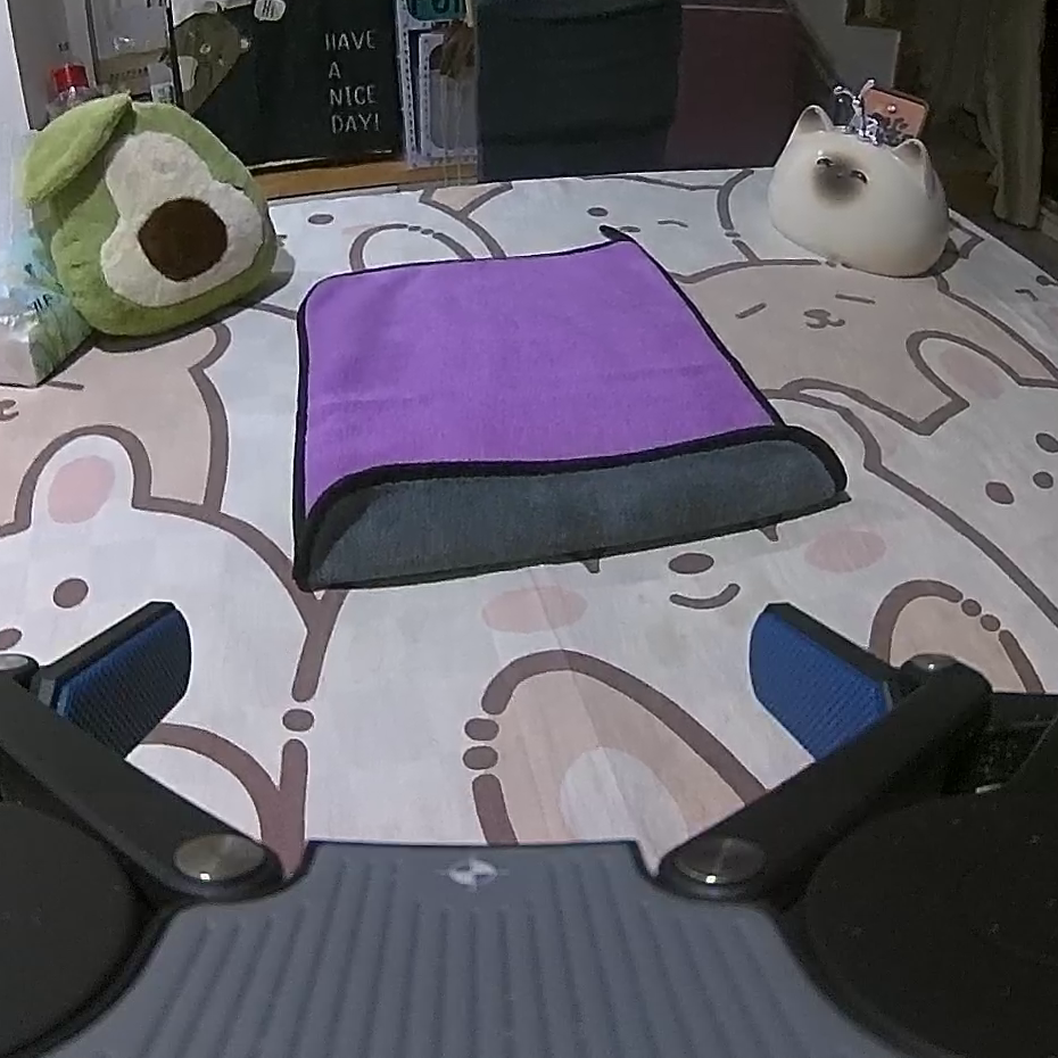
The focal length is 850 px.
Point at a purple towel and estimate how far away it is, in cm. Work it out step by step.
Location: (515, 370)
Edge pixels: (293, 442), (747, 375)
Size in the image = √((747 − 293)² + (442 − 375)²) = 459 px
Real size ≈ 29.7 cm
Distance from the camera = focal length × real size ÷ size in the image = 850 × 29.7 ÷ 459 = 55.0 cm
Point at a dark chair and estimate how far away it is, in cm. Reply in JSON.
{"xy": [576, 81], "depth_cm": 138.4}
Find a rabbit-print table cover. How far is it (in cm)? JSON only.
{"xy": [18, 490], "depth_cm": 46.9}
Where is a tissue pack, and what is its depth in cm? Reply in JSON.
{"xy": [1, 321], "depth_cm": 53.2}
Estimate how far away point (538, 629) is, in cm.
38.5
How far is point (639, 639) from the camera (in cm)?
37.9
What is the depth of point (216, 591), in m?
0.407
